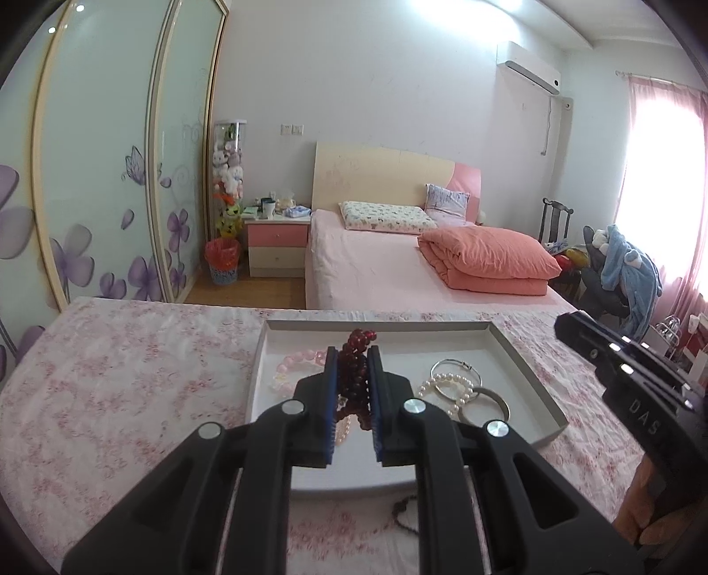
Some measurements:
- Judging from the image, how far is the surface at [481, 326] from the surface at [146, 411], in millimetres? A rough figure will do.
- 443 mm
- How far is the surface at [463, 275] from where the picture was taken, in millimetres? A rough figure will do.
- 1160 mm
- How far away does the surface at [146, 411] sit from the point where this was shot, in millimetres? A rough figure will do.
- 198 mm
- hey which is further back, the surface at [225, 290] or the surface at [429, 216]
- the surface at [429, 216]
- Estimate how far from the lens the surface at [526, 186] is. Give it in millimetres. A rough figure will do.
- 2310 mm
